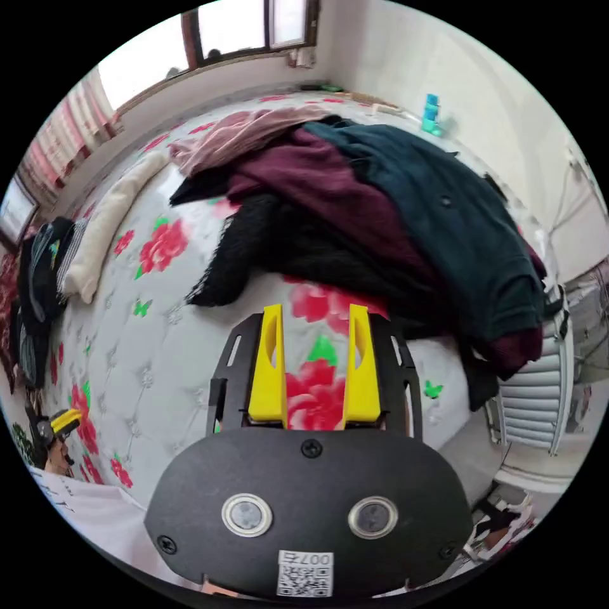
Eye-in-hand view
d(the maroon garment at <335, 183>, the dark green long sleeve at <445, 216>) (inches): 7.7
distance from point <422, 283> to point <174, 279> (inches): 18.0
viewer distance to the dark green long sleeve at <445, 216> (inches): 8.6
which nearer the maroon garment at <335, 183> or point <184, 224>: maroon garment at <335, 183>
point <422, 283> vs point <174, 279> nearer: point <422, 283>
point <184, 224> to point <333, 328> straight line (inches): 16.4
